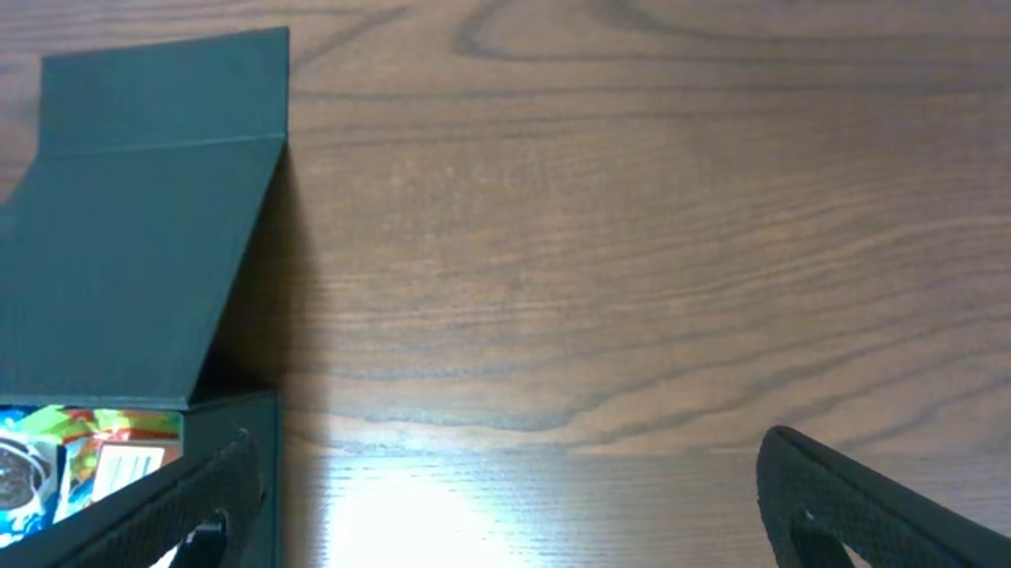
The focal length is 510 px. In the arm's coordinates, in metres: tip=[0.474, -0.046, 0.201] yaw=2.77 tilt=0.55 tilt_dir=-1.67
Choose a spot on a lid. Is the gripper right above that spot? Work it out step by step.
Lid: at (128, 218)
Where the gripper would land: (560, 377)
Gap right in the image: about -0.274 m
Gap up in the image: about 0.096 m
Image right, in the arm's axes = (cos(yaw), sin(yaw)) = (cos(2.77), sin(2.77)) = (-0.932, 0.363)
Image up, in the arm's axes = (-sin(yaw), cos(yaw)) = (-0.363, -0.932)
Move = gap right * image right + gap up * image up = -0.274 * (-0.932, 0.363) + 0.096 * (-0.363, -0.932) = (0.221, -0.189) m
New position = tip + move = (0.474, -0.046) + (0.221, -0.189) = (0.695, -0.235) m
Distance to move = sqrt(0.221^2 + (-0.189)^2) = 0.291 m
Lined up (within 0.02 m)? 0.291 >= 0.02, so no
